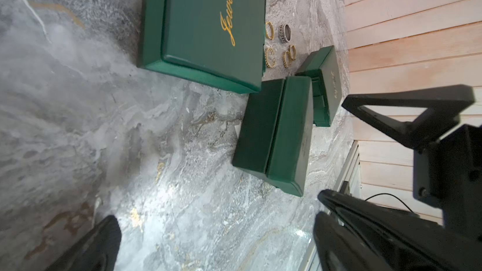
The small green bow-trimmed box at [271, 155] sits seventy-seven millimetres from the gripper's fingertips.
